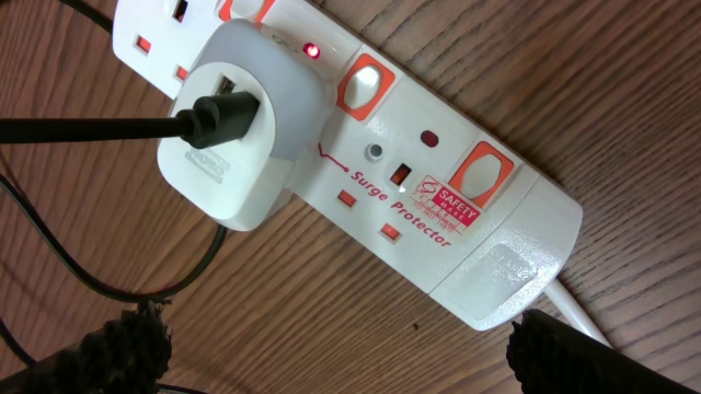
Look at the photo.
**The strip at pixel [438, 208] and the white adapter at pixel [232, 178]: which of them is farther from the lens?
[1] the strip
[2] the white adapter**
1

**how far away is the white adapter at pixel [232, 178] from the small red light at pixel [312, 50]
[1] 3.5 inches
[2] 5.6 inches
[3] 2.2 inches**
3

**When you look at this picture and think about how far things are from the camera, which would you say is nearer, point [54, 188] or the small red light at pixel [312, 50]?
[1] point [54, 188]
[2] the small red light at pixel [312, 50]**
2

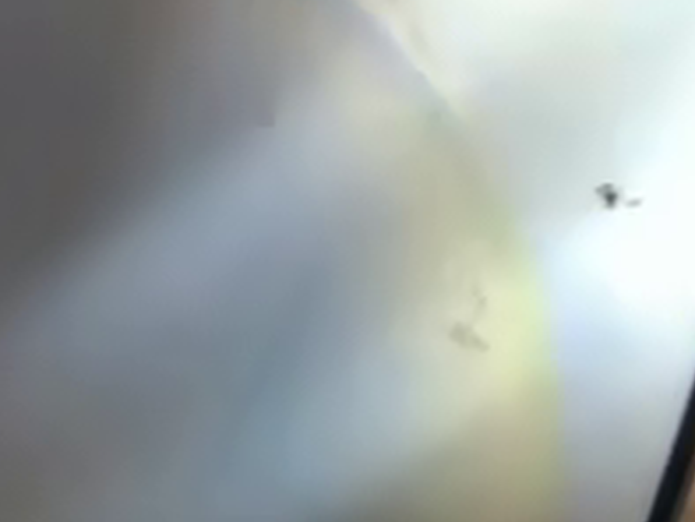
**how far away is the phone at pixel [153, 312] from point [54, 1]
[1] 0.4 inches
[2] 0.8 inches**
2

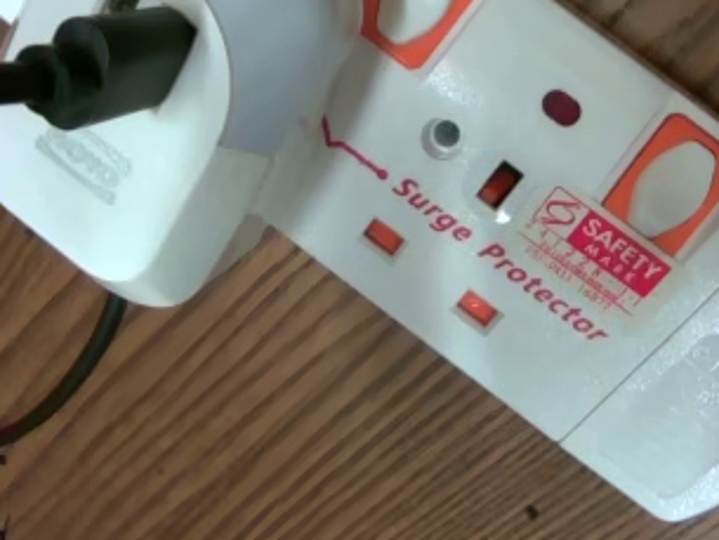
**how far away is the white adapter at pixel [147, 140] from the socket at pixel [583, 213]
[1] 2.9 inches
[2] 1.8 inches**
1

